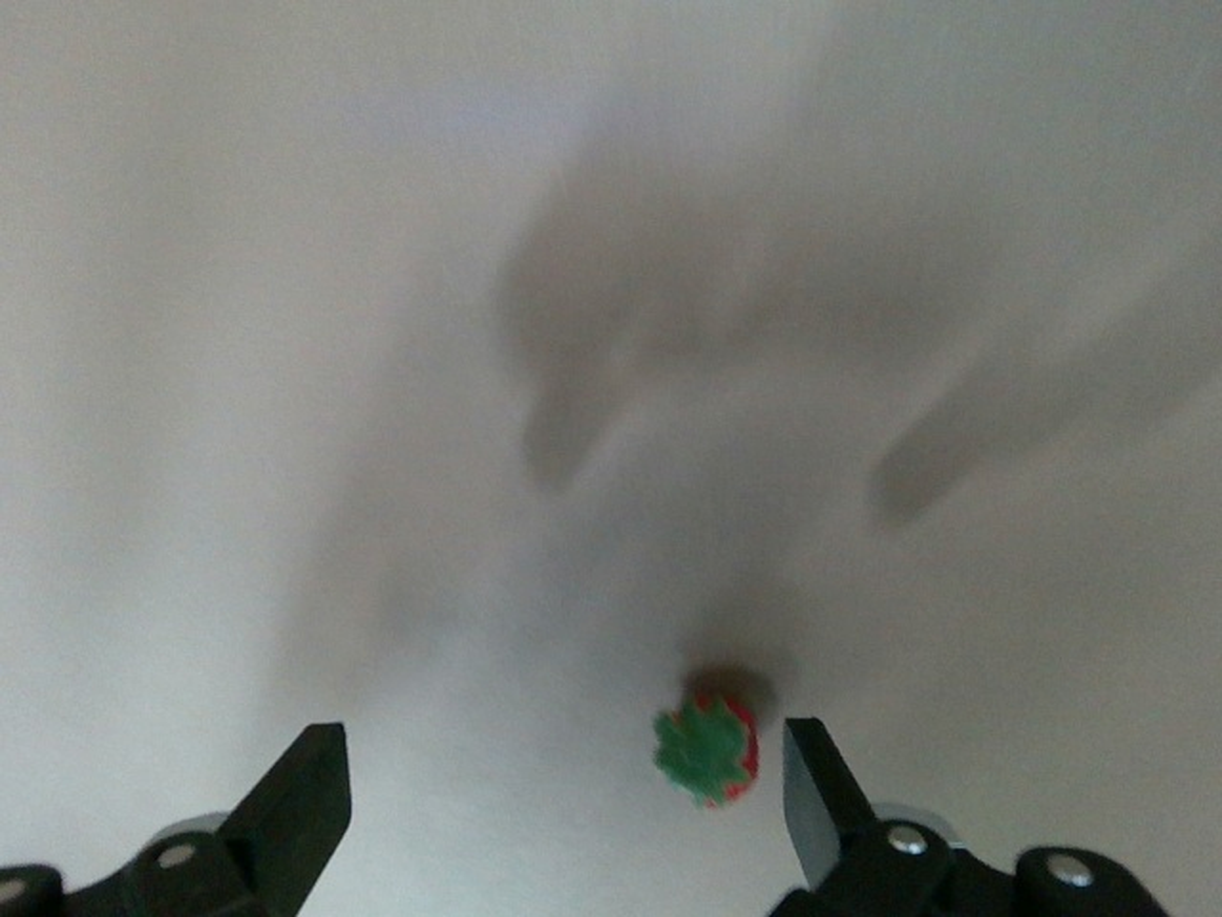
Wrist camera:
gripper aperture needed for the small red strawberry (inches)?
1.2

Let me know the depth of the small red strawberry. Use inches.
8.4

